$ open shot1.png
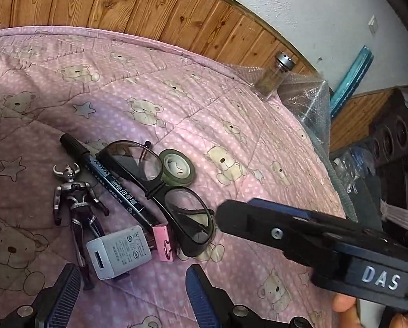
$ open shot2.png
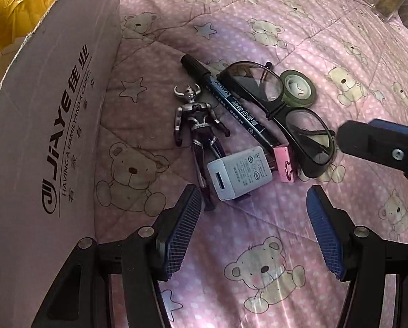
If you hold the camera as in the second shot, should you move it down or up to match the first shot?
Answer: up
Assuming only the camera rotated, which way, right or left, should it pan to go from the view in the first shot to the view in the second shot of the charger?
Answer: left
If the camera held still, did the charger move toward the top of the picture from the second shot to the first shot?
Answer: no
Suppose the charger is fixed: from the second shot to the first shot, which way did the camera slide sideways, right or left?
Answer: right
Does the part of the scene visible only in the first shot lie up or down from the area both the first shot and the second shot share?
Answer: up
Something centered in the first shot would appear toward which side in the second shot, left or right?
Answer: right
